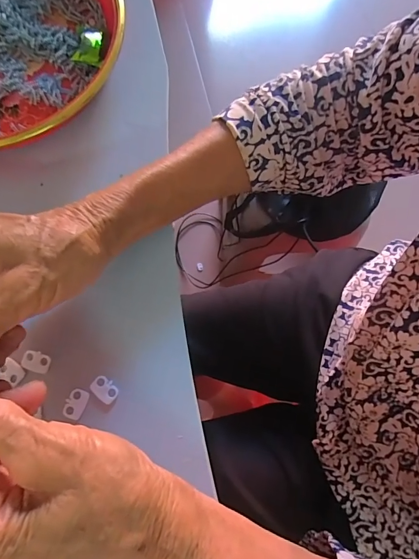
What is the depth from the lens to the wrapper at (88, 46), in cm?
29.7
